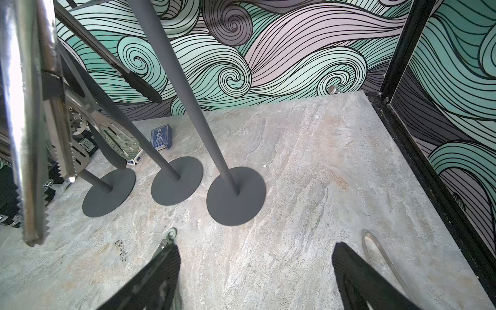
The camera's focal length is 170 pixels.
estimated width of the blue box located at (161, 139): 7 centimetres
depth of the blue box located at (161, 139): 56 centimetres
